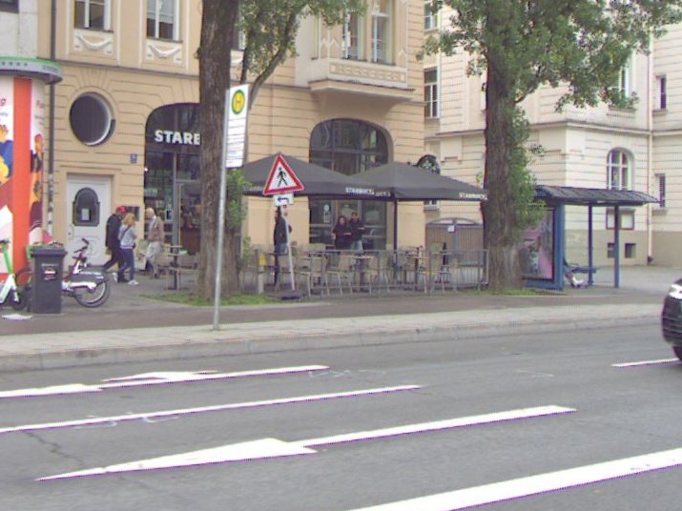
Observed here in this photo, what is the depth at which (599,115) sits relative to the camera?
4045 centimetres

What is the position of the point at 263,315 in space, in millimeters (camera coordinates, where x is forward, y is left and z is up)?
(14597, 1215, -877)

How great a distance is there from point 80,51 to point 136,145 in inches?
117

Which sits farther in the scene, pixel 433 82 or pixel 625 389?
pixel 433 82

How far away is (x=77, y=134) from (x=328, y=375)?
20383 mm

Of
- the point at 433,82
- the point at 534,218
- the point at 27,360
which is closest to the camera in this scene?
the point at 27,360

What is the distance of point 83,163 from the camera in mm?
24785

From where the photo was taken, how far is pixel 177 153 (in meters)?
32.1

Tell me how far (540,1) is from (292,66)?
28.0 feet

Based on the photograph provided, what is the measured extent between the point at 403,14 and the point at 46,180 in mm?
14523

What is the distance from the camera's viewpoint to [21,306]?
14.2 metres

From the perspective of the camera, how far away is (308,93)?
30.1 metres

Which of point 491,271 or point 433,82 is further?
point 433,82

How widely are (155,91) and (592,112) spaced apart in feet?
67.1

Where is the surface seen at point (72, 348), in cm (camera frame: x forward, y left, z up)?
(1050, 309, -104)

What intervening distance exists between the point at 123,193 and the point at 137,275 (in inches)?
182

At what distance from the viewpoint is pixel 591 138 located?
4012 cm

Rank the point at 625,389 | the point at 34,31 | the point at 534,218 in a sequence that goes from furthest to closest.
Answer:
the point at 534,218
the point at 34,31
the point at 625,389

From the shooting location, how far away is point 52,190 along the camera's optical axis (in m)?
24.2

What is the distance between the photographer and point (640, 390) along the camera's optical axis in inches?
363

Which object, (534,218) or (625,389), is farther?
(534,218)

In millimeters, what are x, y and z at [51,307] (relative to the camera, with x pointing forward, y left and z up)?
(14524, 4623, -820)

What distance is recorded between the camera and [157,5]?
26848mm
